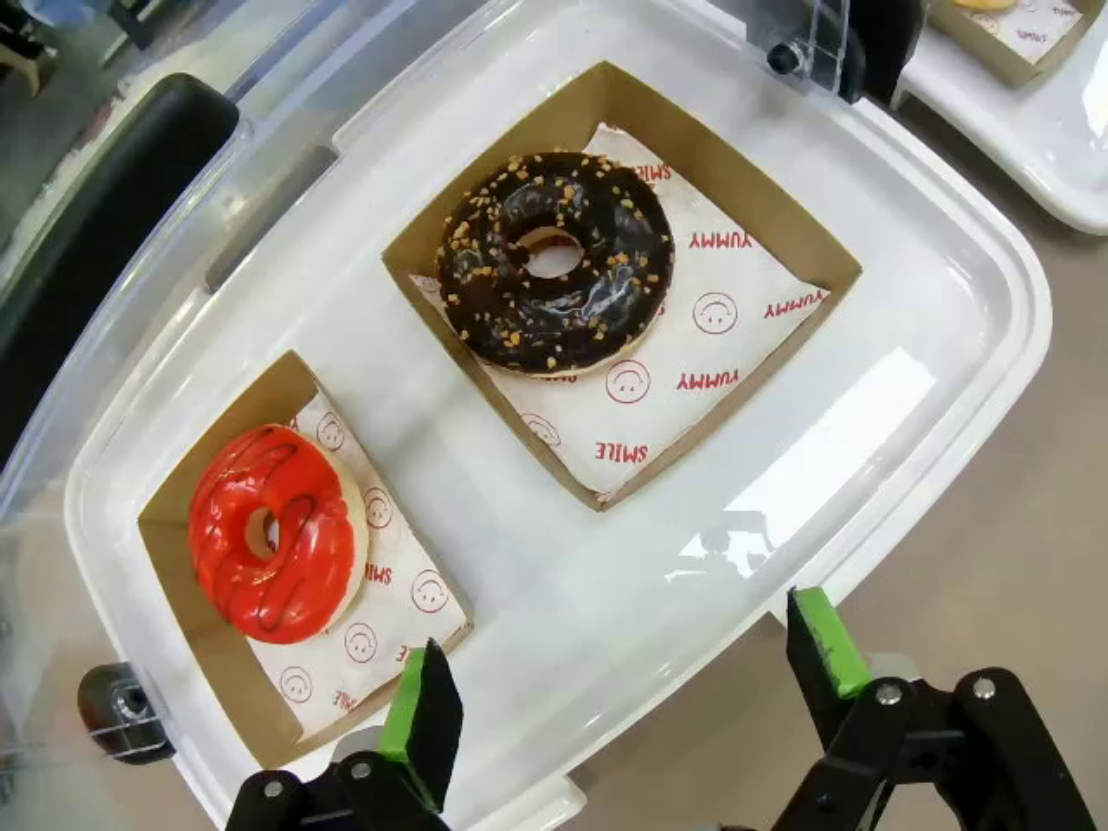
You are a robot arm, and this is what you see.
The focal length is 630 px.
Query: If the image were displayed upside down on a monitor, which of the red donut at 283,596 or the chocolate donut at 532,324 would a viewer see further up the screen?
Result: the red donut
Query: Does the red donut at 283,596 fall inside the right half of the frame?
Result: no
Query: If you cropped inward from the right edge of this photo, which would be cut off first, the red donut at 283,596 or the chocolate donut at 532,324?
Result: the chocolate donut
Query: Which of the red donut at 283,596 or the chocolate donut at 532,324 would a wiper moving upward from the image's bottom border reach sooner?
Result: the red donut
